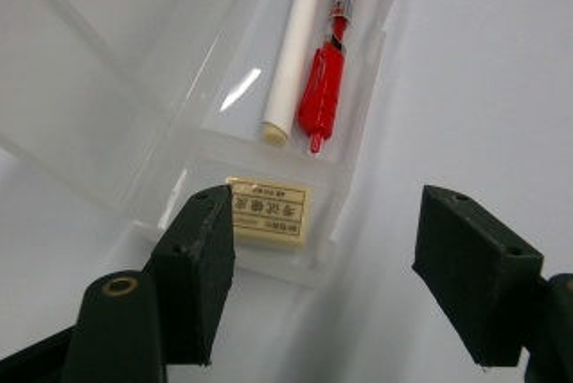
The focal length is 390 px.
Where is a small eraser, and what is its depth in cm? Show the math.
Location: (270, 216)
Endpoints: (264, 245), (270, 184)
Span in the image = √((270 - 264)² + (245 - 184)²) = 61 px
True span ≈ 2.3 cm
Depth = focal length × true span / span in the image = 390 × 2.3 / 61 = 14.7 cm
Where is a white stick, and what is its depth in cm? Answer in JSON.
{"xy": [293, 54], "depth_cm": 18.1}
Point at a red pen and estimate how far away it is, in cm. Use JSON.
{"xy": [326, 72], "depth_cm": 17.8}
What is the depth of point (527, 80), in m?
0.193
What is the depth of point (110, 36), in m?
0.197
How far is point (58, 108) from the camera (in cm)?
11.3
